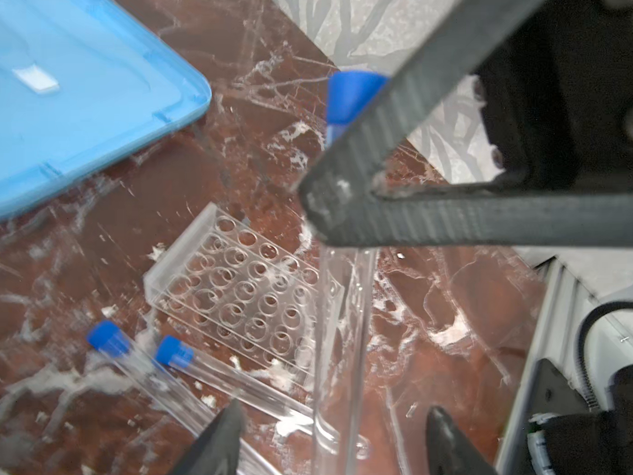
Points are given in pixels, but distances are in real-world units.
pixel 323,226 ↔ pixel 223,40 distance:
46.2 cm
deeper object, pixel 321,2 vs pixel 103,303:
Pixel 321,2
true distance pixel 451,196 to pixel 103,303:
23.3 cm
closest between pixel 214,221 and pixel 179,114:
Pixel 214,221
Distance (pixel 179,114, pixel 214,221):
12.2 cm
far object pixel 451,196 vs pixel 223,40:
Pixel 223,40
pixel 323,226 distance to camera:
6.9 cm
